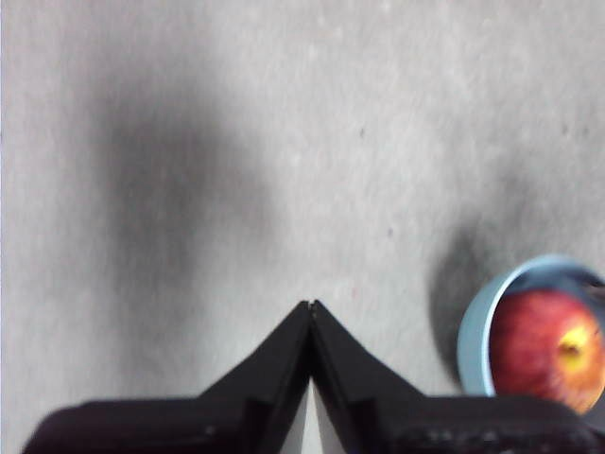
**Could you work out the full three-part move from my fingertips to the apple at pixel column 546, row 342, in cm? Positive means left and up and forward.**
(-13.4, -7.6, +10.2)

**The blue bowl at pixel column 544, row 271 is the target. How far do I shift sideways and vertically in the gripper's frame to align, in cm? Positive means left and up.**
(-14.7, -5.0)

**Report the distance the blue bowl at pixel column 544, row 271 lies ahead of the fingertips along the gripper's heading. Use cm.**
13.9

